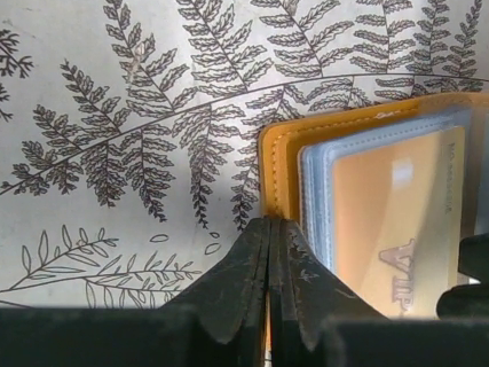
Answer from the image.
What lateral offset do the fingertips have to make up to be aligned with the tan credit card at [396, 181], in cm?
right: 4.0 cm
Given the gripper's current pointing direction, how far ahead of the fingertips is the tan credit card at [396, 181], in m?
0.017 m
